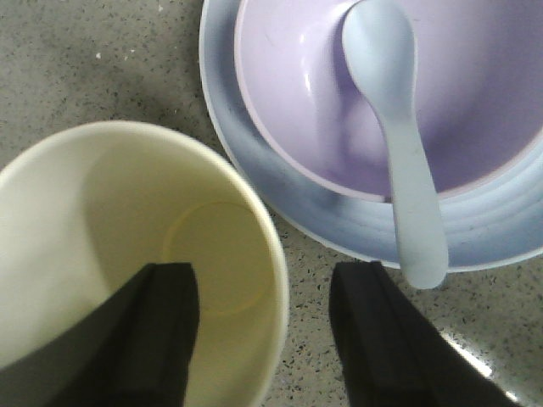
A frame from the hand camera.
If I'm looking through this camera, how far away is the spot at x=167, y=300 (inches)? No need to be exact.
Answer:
Approximately 4 in.
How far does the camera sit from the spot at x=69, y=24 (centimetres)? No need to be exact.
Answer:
About 27 cm.
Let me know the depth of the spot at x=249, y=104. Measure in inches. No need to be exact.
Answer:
Looks like 7 in.
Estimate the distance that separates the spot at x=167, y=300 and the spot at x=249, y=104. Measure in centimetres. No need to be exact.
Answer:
About 11 cm, straight-line.
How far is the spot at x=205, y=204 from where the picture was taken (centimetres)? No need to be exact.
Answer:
Roughly 22 cm.
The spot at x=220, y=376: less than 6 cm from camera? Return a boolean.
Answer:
False
